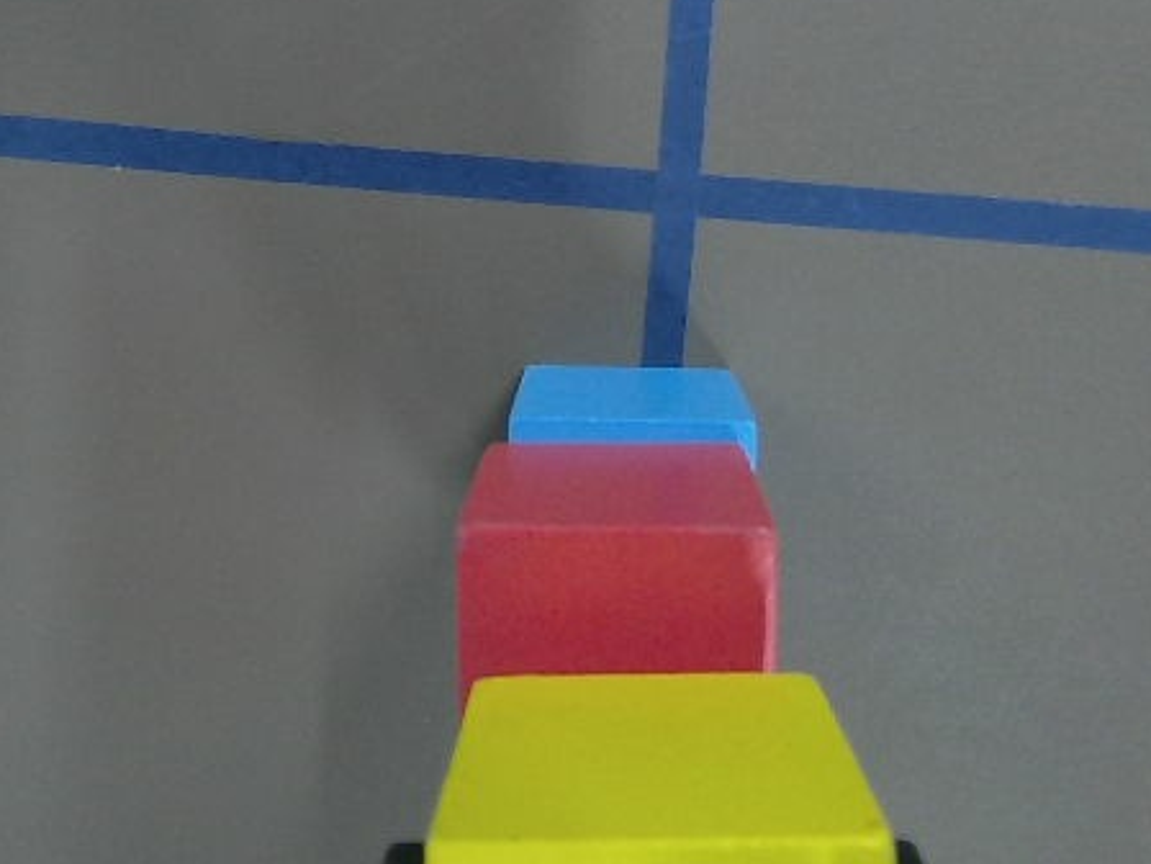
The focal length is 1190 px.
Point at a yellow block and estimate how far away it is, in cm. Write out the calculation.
Pixel: (643, 770)
Edge pixels: (450, 770), (859, 770)
Size in the image = 859 − 450 = 409 px
Real size ≈ 5.2 cm
Depth = focal length × real size / size in the image = 1190 × 5.2 / 409 = 15.1 cm
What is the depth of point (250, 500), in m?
0.293
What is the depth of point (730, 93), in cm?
27.7
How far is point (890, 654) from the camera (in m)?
0.293
